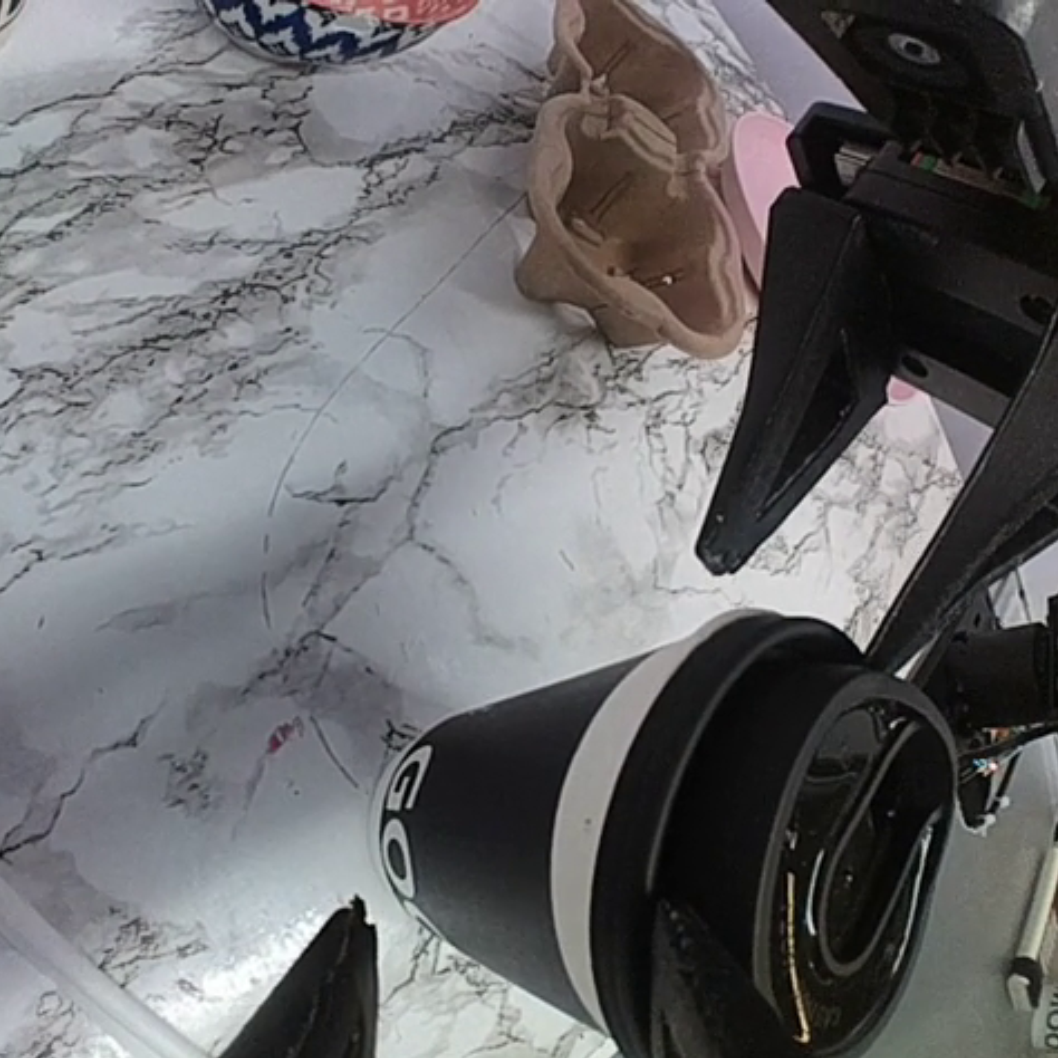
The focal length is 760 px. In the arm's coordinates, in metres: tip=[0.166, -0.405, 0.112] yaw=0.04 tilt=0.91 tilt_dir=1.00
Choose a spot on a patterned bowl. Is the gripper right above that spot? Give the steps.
Patterned bowl: at (291, 32)
Going straight down, the gripper lands at: (272, 854)
Error right in the image ≈ -0.033 m, ignoring height (the point only appears right of the landing spot because of the viewpoint)
Error up in the image ≈ 0.230 m
Image right, in the arm's axes = (cos(yaw), sin(yaw)) = (cos(0.04), sin(0.04)) = (0.999, 0.040)
Image up, in the arm's axes = (-sin(yaw), cos(yaw)) = (-0.040, 0.999)
Move = error right × image right + error up × image up = -0.033 × (0.999, 0.040) + 0.230 × (-0.040, 0.999) = (-0.042, 0.228) m
New position = tip + move = (0.166, -0.405) + (-0.042, 0.228) = (0.124, -0.177) m
Length of the move = √((-0.042)² + 0.228²) = 0.232 m
Lined up (within 0.02 m)? 0.232 ≥ 0.02, so no
